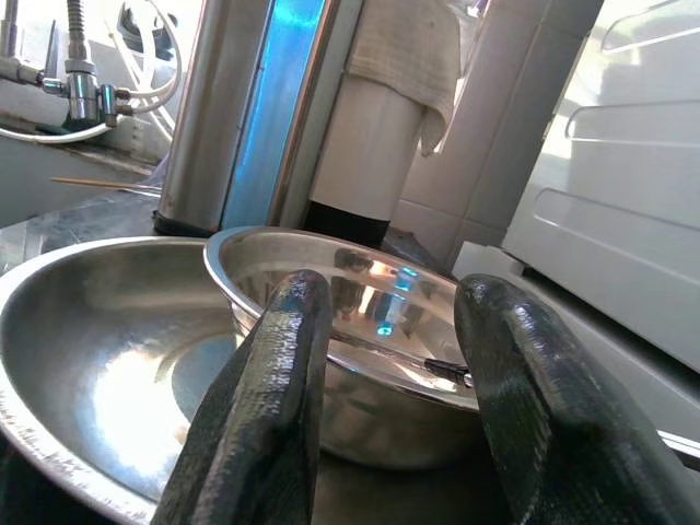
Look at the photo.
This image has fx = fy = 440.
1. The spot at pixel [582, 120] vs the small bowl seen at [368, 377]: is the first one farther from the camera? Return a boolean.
true
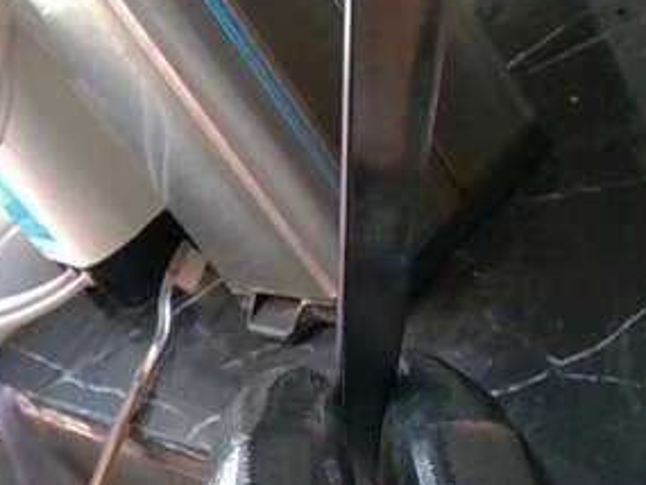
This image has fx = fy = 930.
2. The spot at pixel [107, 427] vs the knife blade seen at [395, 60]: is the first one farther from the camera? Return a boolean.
true
